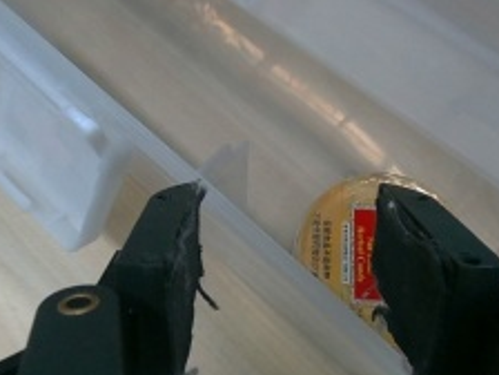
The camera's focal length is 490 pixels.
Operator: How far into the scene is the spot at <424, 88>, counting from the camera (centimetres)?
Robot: Looks like 25.1 cm.
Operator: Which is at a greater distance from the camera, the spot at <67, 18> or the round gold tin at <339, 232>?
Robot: The spot at <67, 18>, I'd say.
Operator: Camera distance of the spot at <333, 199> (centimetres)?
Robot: Depth: 20.0 cm.
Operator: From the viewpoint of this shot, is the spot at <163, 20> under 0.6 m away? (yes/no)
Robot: yes
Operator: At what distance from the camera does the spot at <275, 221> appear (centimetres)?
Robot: It's roughly 22.4 cm from the lens.
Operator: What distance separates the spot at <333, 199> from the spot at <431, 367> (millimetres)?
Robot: approx 126 mm
